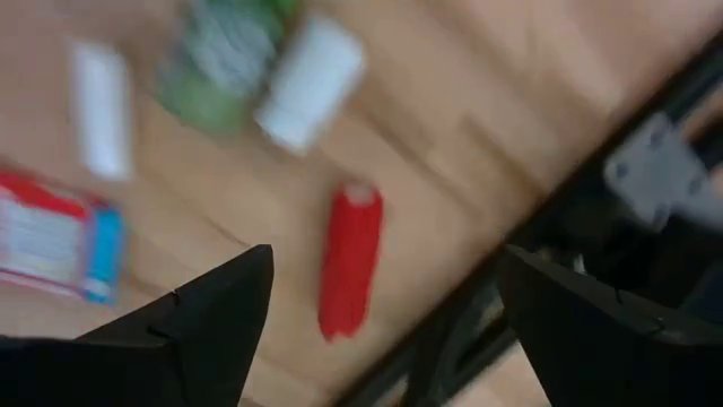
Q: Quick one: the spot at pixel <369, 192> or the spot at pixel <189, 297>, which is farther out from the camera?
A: The spot at pixel <369, 192>.
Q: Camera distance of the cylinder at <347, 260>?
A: About 0.271 m.
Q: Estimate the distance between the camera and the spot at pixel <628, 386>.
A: About 0.064 m.
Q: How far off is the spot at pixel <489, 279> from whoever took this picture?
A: About 0.291 m.
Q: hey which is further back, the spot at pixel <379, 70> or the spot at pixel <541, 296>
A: The spot at pixel <379, 70>.
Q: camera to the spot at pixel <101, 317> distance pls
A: About 0.282 m.
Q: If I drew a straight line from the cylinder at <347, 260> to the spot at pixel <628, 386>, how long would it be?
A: About 0.215 m.
